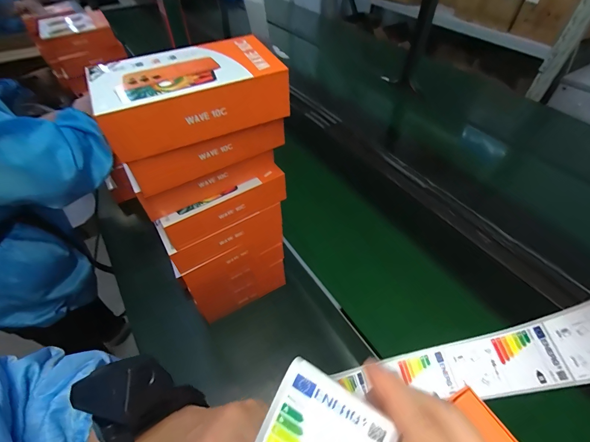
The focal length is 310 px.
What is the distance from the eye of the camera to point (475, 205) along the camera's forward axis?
223.0 cm

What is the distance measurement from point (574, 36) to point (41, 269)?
7.676ft

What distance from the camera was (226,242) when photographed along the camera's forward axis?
1.601 feet

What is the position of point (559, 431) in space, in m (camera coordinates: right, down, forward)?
(0.647, 0.515, 0.752)

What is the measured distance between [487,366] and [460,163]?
224.6 cm

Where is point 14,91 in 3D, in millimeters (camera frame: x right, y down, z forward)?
(-1032, -475, 1126)

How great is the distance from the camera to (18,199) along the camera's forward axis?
0.516 meters

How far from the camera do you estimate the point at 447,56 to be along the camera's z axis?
1860mm

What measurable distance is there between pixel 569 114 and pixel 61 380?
8.081ft

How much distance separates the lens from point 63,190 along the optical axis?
53.1cm

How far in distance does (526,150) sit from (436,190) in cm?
149.5

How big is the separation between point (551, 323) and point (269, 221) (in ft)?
1.233

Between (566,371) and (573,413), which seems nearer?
(566,371)

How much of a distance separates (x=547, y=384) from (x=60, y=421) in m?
0.396

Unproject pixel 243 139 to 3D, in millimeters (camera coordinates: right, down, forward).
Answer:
(-62, -97, 366)

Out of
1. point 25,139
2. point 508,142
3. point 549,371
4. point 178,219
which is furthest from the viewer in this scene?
point 508,142

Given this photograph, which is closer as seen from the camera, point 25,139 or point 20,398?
point 20,398

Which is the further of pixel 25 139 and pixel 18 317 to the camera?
pixel 18 317

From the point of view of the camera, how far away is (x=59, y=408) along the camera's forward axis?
0.225 m

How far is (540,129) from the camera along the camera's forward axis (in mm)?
1848

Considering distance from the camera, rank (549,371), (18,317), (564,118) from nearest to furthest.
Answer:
(549,371) → (18,317) → (564,118)

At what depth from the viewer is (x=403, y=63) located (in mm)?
1312

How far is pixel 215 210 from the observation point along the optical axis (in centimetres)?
43.2
